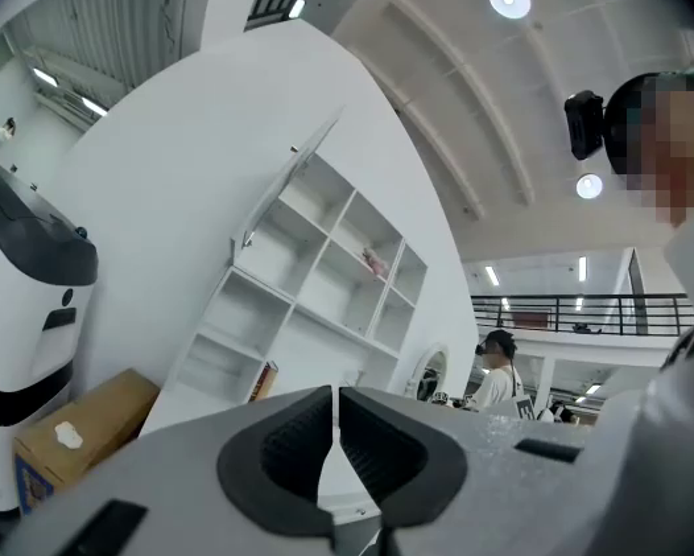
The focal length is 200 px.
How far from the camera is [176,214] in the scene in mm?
691

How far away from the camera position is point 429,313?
164.1 cm

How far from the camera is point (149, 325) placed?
59.1 cm

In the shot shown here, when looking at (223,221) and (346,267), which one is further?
(346,267)

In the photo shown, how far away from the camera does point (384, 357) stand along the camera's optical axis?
1.11 metres

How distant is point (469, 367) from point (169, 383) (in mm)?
2812

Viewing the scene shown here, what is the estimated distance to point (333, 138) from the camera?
1204 millimetres

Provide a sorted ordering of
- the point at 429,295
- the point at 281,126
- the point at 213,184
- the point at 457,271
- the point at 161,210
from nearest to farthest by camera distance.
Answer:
the point at 161,210, the point at 213,184, the point at 281,126, the point at 429,295, the point at 457,271

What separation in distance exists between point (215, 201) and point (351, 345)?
106.4 centimetres

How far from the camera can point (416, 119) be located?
12.153ft

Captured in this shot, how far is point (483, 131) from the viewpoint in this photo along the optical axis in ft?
10.83

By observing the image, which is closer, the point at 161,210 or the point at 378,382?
the point at 161,210

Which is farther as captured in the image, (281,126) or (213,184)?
(281,126)

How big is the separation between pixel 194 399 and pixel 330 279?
0.85 meters

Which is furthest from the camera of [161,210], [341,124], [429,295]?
[429,295]

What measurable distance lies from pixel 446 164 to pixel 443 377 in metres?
4.81

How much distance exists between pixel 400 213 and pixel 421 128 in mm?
3886

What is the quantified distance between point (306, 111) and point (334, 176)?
66.7cm

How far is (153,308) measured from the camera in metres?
0.61

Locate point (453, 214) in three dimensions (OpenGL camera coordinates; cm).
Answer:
(313.3, 188.9, -543.5)

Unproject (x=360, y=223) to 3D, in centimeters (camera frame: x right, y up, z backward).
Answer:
(8.5, 32.7, -118.3)

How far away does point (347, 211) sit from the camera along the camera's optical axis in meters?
1.13

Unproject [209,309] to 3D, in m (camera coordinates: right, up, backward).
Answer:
(-0.454, -0.100, -0.564)
